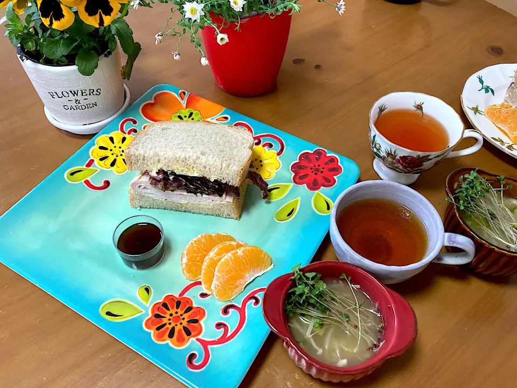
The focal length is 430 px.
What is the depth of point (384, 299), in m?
0.308
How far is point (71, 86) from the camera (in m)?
0.440
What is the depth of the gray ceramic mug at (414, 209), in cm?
34.8
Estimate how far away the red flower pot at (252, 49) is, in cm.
47.3
